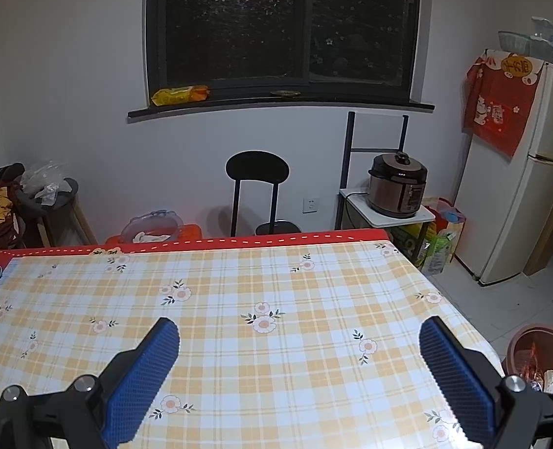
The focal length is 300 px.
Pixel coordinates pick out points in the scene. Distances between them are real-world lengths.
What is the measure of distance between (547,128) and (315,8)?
4.282 ft

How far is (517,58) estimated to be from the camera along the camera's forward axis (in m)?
0.993

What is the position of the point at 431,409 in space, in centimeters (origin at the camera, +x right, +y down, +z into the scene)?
(22.2, 26.9, 33.6)

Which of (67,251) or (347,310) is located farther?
(67,251)

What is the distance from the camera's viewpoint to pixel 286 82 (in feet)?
4.568

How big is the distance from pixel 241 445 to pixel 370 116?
152.6cm

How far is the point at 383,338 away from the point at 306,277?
20.1cm

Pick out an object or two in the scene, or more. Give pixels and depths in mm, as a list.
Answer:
- black stool (257, 168): 1126 mm
- fridge (530, 168): 1094 mm
- checked tablecloth (280, 364): 427 mm
- rice cooker (398, 185): 1265 mm

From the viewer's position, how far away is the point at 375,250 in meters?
0.661

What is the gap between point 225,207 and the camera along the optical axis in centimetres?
153.3

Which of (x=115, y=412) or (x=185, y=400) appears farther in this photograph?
(x=185, y=400)

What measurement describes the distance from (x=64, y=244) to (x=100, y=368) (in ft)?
4.306

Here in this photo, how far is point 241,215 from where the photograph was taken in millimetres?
1588

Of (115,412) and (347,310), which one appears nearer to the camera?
(115,412)

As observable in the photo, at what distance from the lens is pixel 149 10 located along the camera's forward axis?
1013 millimetres

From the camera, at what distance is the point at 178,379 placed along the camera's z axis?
0.399 metres

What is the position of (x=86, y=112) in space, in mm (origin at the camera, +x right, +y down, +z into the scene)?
(-873, -514, 1110)

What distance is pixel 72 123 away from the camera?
110.9 centimetres
